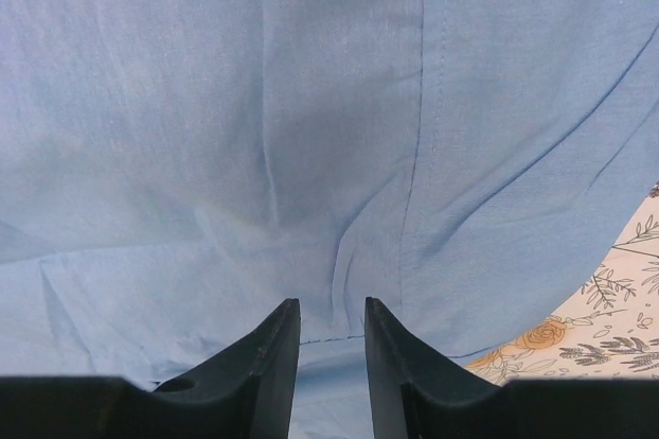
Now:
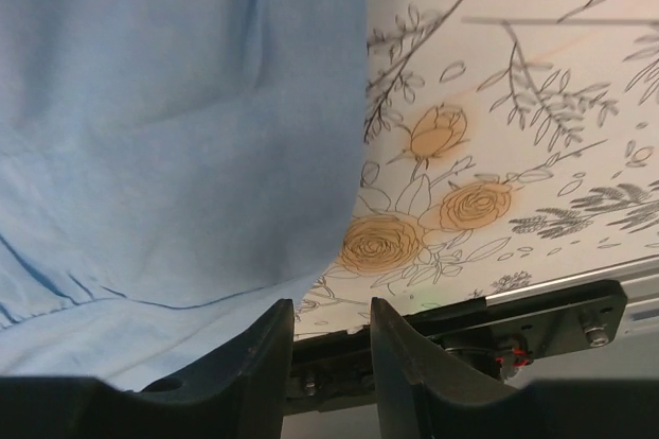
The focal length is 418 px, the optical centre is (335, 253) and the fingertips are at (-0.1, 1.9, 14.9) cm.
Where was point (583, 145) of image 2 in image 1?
[613, 309]
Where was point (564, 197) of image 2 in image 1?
[596, 339]
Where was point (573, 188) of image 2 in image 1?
[603, 334]
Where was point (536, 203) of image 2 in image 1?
[579, 339]
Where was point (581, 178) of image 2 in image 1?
[609, 329]
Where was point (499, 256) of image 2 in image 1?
[546, 371]
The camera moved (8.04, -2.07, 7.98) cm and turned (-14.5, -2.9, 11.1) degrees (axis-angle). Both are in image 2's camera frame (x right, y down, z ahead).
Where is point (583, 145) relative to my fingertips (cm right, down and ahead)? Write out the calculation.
In image 1: (613, 309)
Lens distortion: too large to triangulate
Estimated depth ≈ 13.4 cm
Right of the camera ≈ 8.1 cm
Down from the camera ≈ -3.5 cm
Offset = (right, down, depth) - fingertips = (8.1, -3.5, 13.4) - (-0.1, 1.9, 14.9) = (8.2, -5.4, -1.5) cm
If I closed now, would that point be between the fingertips? no
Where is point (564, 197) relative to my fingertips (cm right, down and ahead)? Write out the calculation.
In image 1: (596, 339)
Lens distortion: small
With the camera's turn undone = (596, 339) rotated by (14.5, 2.9, -11.1) degrees = (627, 178)
Parallax in x = 627 - 564 = 63 px
Pixels from centre = 627 - 335 = 292 px
Depth = (focal length * move right - pixels from centre * move ahead) / parallax = (418 * 8.04 - 292 * 7.98) / 63 = (3360.72 - 2330.16) / 63 = 1030.56 / 63 = 16.4 cm
Right of the camera = (x - centre x) * depth / focal length = (564 - 335) * 16.4 / 418 = 9.0 cm
Down from the camera = (y - centre y) * depth / focal length = (197 - 253) * 16.4 / 418 = -2.2 cm
Offset = (right, down, depth) - fingertips = (9.0, -2.2, 16.4) - (-0.1, 1.9, 14.9) = (9.1, -4.1, 1.5) cm
If I closed now, would that point be between the fingertips? no
